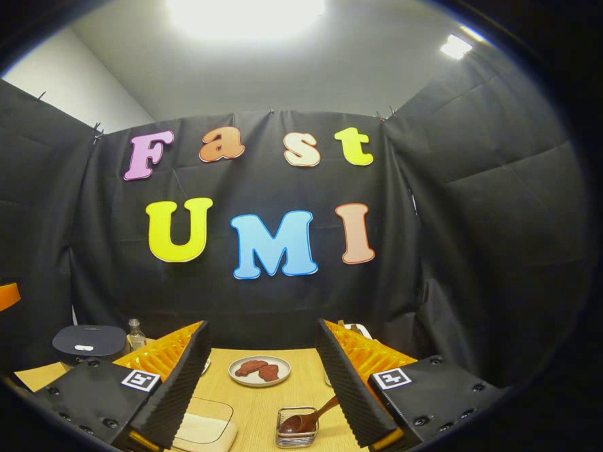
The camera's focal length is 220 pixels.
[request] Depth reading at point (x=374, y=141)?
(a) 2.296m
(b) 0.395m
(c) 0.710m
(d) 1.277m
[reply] (d) 1.277m
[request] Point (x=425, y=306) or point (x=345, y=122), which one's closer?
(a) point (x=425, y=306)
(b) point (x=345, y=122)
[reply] (a) point (x=425, y=306)
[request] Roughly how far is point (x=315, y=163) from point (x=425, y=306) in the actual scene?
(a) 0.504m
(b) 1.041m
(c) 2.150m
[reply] (b) 1.041m
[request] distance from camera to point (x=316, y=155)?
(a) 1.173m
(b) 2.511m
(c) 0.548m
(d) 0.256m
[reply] (a) 1.173m
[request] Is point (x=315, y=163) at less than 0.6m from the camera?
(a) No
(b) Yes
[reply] (a) No
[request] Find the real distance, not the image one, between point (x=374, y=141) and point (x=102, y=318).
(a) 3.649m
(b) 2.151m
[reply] (b) 2.151m
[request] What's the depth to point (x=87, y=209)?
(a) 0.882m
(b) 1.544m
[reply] (a) 0.882m
